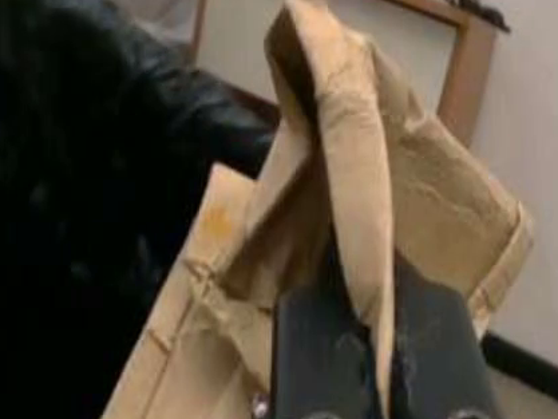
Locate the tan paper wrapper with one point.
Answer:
(363, 155)

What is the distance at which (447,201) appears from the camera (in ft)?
0.517

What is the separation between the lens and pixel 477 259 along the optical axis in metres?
0.159

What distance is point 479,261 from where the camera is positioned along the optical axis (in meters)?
0.160

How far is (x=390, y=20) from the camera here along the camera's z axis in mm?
878

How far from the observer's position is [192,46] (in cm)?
100.3

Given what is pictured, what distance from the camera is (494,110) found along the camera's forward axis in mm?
1159

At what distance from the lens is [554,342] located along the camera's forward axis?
1146 mm

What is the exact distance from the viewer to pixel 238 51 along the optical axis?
0.978 meters
